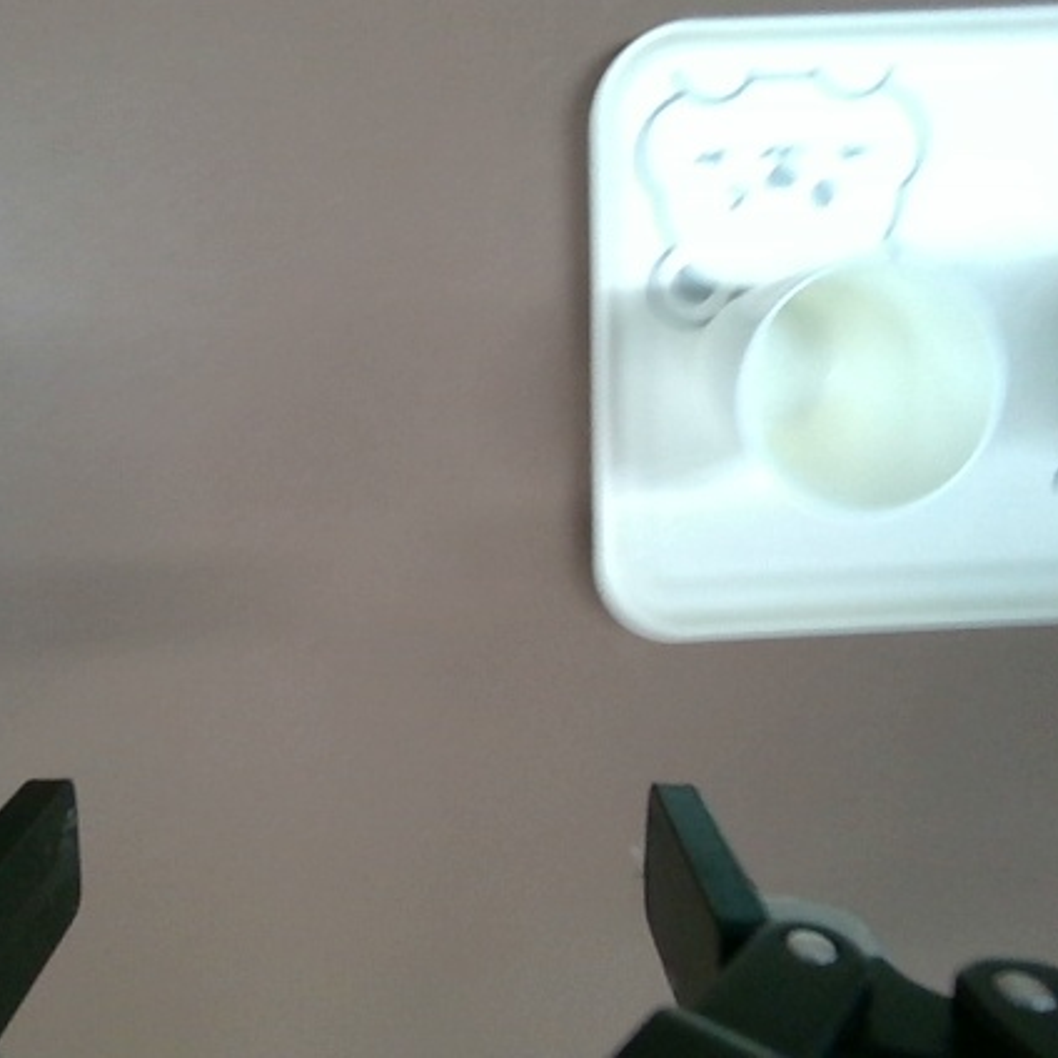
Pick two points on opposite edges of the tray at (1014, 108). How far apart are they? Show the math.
Physical size ≈ 22.7 cm
Edge pixels: (899, 14), (906, 628)
Size in pixels = √((906 − 899)² + (628 − 14)²) = 614 px
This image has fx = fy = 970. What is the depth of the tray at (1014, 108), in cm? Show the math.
Depth = focal length × physical size ÷ size in pixels = 970 × 22.7 ÷ 614 = 35.9 cm
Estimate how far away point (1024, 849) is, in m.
0.400
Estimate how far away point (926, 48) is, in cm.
33.9
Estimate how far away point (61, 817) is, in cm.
14.4
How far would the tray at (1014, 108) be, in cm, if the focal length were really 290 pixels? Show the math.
Depth = focal length × physical size ÷ size in pixels = 290 × 22.7 ÷ 614 = 10.7 cm
